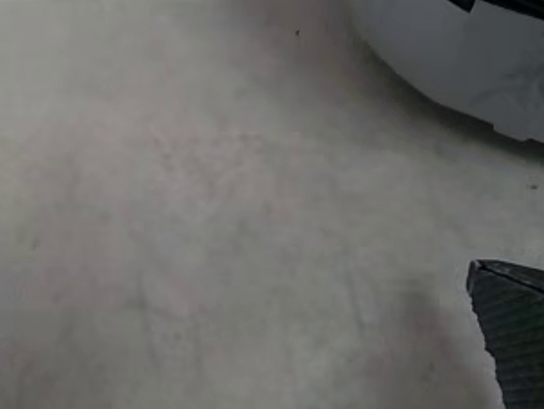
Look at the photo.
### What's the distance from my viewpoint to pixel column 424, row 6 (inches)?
About 4.7 in from the camera.

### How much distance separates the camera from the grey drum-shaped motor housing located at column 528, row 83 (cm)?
The depth is 12.0 cm.

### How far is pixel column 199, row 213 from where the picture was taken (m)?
Pixel column 199, row 213 sits about 0.115 m away.

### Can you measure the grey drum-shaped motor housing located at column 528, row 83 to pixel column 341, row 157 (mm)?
31 mm or so.

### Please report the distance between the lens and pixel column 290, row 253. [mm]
112 mm or so.

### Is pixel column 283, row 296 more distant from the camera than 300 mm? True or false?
false

